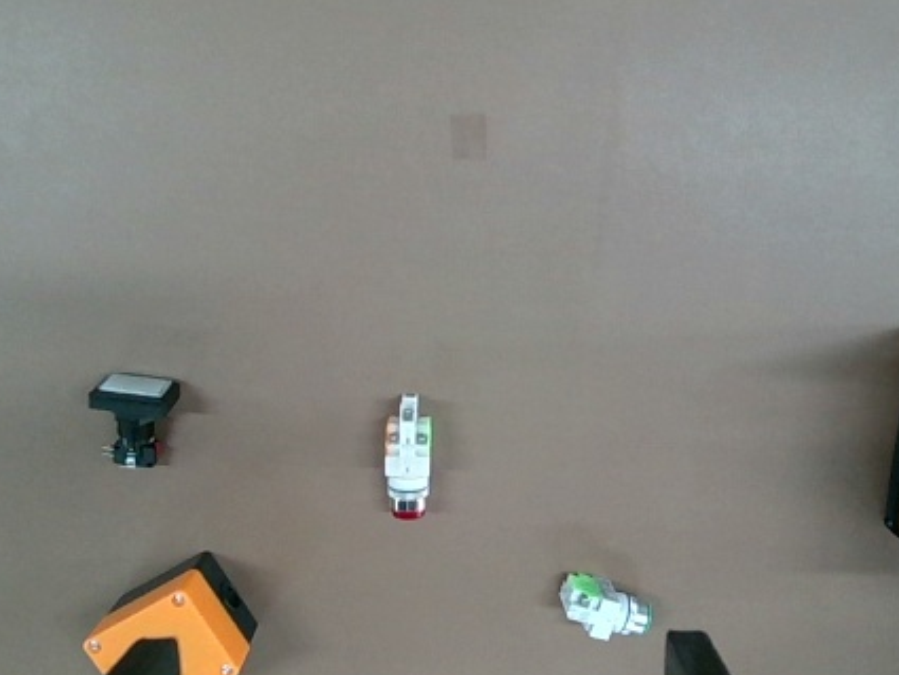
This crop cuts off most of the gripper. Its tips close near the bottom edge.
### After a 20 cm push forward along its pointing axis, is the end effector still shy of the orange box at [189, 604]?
yes

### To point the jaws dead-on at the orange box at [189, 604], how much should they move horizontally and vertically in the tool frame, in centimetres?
17.8 cm left, 13.7 cm down

